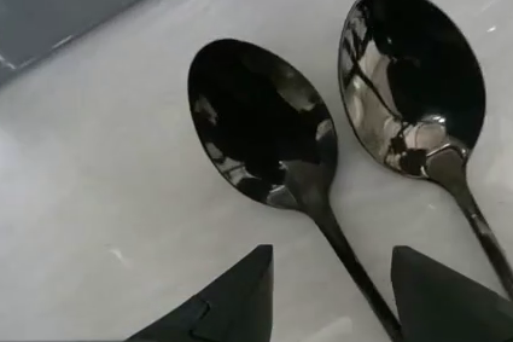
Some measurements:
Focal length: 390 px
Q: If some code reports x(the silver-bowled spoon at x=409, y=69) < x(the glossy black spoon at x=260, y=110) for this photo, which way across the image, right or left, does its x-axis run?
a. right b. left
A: b
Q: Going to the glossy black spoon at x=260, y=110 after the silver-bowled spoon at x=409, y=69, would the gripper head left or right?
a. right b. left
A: b
